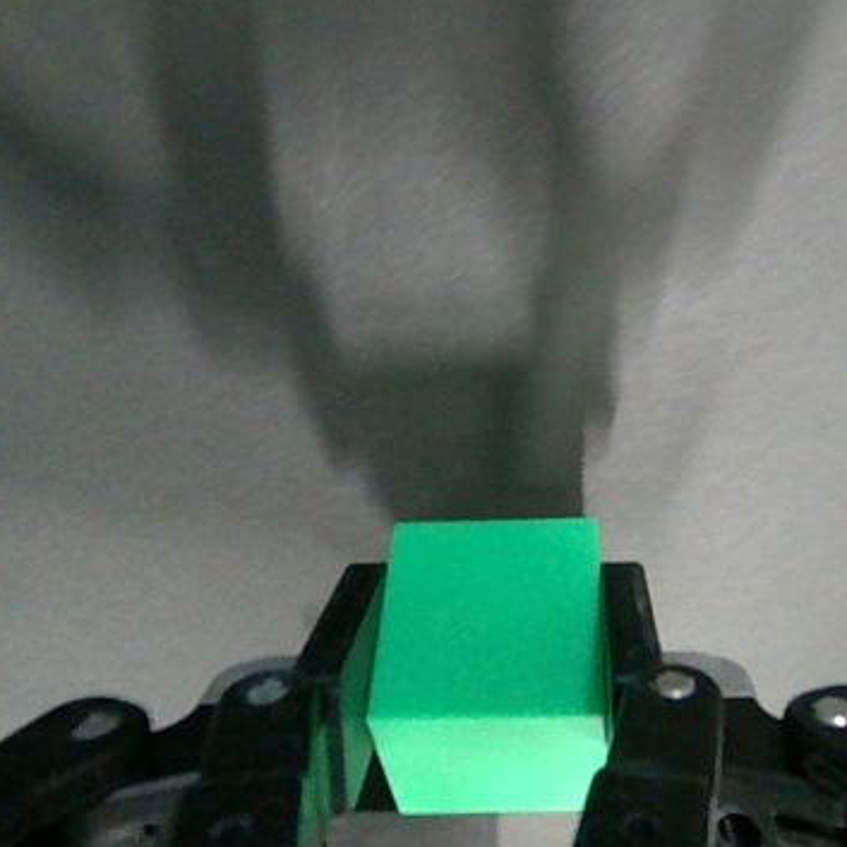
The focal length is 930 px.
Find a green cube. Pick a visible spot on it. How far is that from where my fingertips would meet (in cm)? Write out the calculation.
Where the fingertips would meet: at (496, 657), depth ~ 16.4 cm
Green cube: at (485, 716), depth ~ 12.5 cm
Forward = object depth - fingertip depth = 12.5 - 16.4 = -3.9 cm
Right of the fingertips ~ 0.1 cm
Down from the fingertips ~ -0.7 cm
Total distance = sqrt(forward**2 + right**2 + down**2) = sqrt((-3.9)**2 + 0.1**2 + (-0.7)**2) = 4.0 cm
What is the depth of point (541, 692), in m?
0.13
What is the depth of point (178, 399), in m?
0.16
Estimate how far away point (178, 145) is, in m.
0.13
